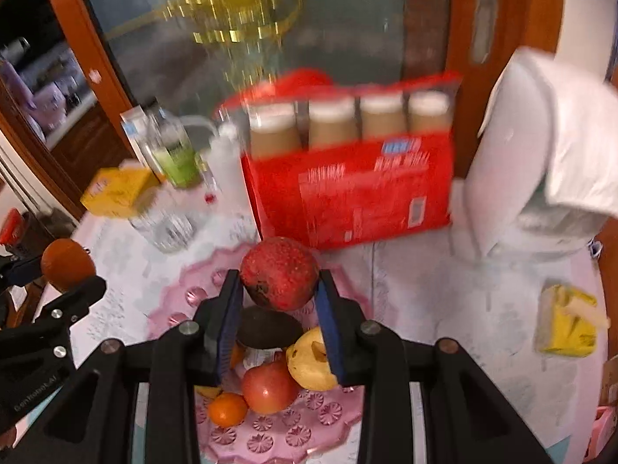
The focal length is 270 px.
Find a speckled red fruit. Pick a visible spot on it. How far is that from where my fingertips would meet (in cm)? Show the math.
Where the fingertips would meet: pixel (280, 280), depth ≈ 12.9 cm
Speckled red fruit: pixel (278, 270), depth ≈ 10.4 cm
Forward = object depth − fingertip depth = 10.4 − 12.9 = -2.5 cm
Right of the fingertips ≈ -0.1 cm
Down from the fingertips ≈ -1.1 cm
Distance = √(forward² + right² + down²) = √((-2.5)² + (-0.1)² + (-1.1)²) = 2.7 cm
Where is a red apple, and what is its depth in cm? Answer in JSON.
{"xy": [268, 386], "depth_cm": 22.6}
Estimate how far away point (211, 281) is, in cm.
33.3
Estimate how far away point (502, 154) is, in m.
0.238
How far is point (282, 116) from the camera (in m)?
0.283
